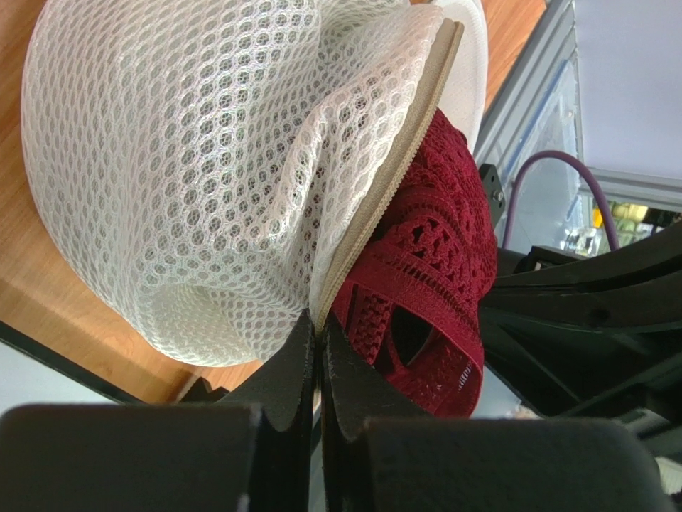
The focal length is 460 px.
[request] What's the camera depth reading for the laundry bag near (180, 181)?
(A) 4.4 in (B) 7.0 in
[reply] (A)
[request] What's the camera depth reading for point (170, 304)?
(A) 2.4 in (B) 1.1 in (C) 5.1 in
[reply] (C)
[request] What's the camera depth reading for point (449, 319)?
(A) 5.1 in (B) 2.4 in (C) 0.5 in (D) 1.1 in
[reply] (A)
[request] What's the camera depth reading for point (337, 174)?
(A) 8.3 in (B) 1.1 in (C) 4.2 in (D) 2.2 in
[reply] (C)
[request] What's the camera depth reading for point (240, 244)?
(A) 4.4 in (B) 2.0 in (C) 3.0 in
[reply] (A)
